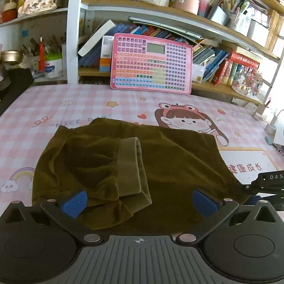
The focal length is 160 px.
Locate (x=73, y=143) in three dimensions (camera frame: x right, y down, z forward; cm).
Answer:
(-10.8, 0.1, 24.4)

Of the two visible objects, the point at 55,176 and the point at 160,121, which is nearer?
the point at 55,176

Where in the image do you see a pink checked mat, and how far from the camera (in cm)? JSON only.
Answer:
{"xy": [74, 105], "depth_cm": 43.9}

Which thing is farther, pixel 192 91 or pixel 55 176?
pixel 192 91

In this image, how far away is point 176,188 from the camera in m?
0.254

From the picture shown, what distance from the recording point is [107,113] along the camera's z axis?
428mm

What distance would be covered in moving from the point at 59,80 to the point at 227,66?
793 mm

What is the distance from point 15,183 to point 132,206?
21.5 centimetres

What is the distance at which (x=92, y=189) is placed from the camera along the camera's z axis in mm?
211

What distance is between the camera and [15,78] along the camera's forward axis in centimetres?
43.9

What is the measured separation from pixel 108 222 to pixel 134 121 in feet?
0.911

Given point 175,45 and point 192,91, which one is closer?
point 175,45

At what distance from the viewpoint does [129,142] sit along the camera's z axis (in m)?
0.265

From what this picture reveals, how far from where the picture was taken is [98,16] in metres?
0.596

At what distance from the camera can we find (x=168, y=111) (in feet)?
1.595

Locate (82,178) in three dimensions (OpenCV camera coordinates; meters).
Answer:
(-0.085, 0.051, 0.219)

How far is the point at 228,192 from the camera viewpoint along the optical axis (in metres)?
0.246

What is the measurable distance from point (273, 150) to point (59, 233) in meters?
0.643
